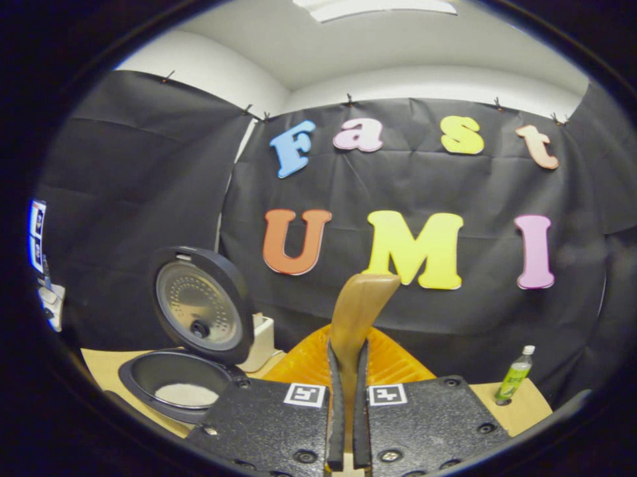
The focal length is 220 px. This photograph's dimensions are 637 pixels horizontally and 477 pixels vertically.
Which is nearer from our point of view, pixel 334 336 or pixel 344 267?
pixel 334 336

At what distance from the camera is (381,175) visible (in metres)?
0.78

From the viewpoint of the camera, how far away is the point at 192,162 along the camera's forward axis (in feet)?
2.82

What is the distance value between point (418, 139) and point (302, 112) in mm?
680

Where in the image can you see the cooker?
(174, 380)

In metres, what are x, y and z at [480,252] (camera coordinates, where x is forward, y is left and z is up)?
(0.559, -0.533, -0.052)

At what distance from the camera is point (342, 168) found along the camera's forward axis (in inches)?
33.66

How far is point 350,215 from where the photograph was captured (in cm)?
79.8

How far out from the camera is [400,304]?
2.092 feet

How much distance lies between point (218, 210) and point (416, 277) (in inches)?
37.27

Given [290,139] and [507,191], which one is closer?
[507,191]

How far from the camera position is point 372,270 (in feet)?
2.34

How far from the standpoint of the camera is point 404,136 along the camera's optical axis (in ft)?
2.52

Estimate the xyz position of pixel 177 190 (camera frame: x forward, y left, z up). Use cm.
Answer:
(81.8, 66.8, 25.3)

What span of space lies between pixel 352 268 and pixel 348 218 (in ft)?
0.69

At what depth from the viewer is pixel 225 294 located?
288 mm

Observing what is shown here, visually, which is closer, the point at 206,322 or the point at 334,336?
the point at 334,336

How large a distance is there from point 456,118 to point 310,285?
105.1cm
